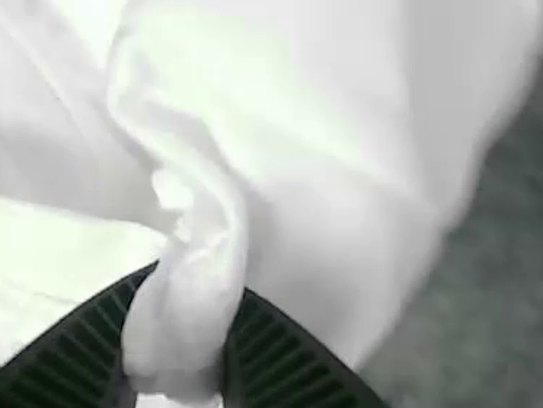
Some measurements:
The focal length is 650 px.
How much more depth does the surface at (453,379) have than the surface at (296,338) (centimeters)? Approx. 11.8 cm
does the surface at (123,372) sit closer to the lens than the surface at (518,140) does Yes
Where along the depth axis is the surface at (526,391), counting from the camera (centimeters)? Approx. 23.5 cm
